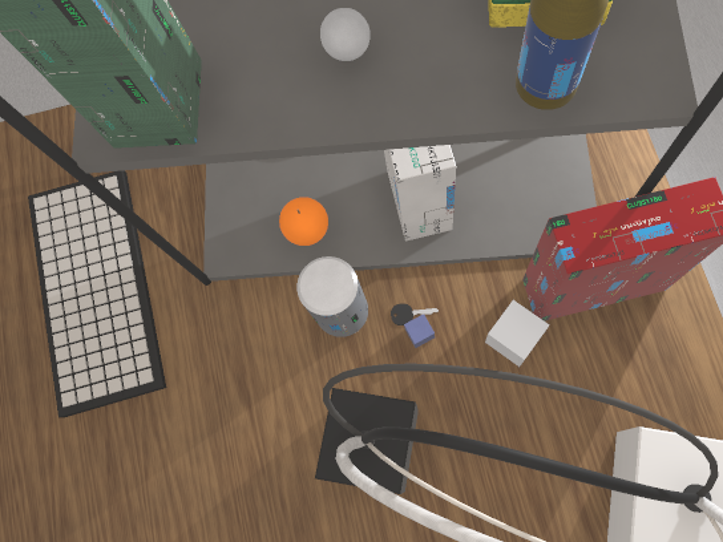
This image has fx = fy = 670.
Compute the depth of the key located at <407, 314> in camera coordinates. Roughly 82.1 centimetres.
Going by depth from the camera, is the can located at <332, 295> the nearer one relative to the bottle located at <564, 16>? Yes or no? No.
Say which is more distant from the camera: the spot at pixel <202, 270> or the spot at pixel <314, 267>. The spot at pixel <202, 270>.
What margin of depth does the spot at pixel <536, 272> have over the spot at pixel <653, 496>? Roughly 20.1 centimetres.
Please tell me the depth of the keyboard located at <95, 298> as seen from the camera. Roughly 85.7 centimetres.
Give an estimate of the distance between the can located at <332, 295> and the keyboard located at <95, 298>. Roughly 33.4 centimetres.
